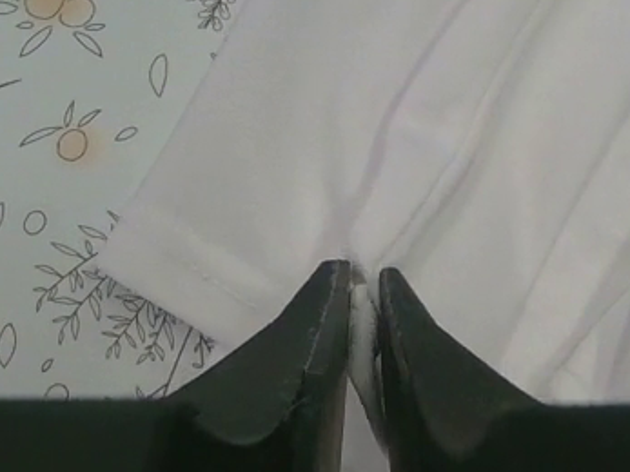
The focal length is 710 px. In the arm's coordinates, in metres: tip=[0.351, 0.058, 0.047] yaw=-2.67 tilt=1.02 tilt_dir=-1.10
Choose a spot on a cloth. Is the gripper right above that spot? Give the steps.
Cloth: pixel (572, 59)
Where the gripper would land: (361, 281)
Gap right in the image: about 0.054 m
Gap up in the image: about 0.058 m
Image right, in the arm's axes = (cos(yaw), sin(yaw)) = (cos(-2.67), sin(-2.67)) = (-0.891, -0.454)
Image up, in the arm's axes = (-sin(yaw), cos(yaw)) = (0.454, -0.891)
Move = gap right * image right + gap up * image up = 0.054 * (-0.891, -0.454) + 0.058 * (0.454, -0.891) = (-0.022, -0.076) m
Goal = tip + move = (0.351, 0.058) + (-0.022, -0.076) = (0.329, -0.018) m
Distance to move = sqrt((-0.022)^2 + (-0.076)^2) = 0.079 m
Lined up (within 0.02 m)? 0.079 >= 0.02, so no
